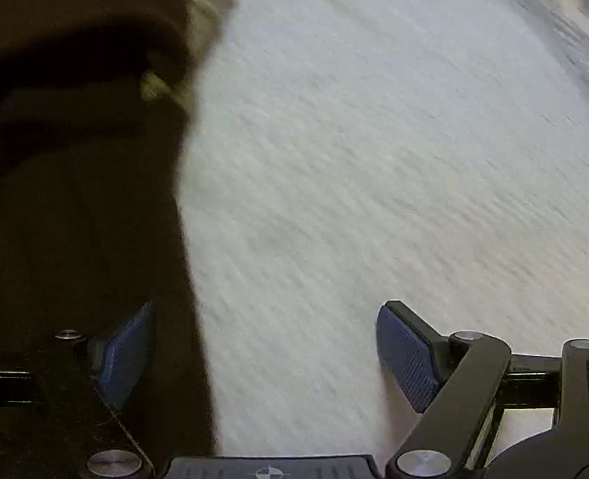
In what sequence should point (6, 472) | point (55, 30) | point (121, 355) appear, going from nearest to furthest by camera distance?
point (6, 472) → point (121, 355) → point (55, 30)

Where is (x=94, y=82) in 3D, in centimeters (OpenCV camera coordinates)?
(-7.8, -6.0, 18.7)

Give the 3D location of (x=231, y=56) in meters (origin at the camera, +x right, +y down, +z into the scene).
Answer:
(-0.027, -0.079, 0.217)

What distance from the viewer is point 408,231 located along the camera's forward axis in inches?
7.42

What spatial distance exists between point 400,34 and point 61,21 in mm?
152

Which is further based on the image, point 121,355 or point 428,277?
point 428,277

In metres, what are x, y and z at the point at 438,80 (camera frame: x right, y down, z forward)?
(0.065, -0.070, 0.222)

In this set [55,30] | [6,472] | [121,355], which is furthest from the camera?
[55,30]

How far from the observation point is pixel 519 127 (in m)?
0.215

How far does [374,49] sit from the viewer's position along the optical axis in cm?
22.6

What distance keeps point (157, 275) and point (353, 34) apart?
144 mm

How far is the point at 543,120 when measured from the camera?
0.219 m

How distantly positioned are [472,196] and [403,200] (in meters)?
0.029

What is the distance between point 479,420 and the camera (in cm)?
7.1

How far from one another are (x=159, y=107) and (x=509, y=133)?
0.481 ft

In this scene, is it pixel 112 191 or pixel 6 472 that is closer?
pixel 6 472

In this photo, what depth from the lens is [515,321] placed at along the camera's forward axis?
178 mm

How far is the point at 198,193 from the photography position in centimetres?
18.6

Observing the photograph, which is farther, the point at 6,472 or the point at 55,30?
the point at 55,30

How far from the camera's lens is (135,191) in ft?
0.572

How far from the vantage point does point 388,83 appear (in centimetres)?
21.8

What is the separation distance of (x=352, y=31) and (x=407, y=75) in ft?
0.114

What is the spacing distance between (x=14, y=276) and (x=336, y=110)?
139 millimetres
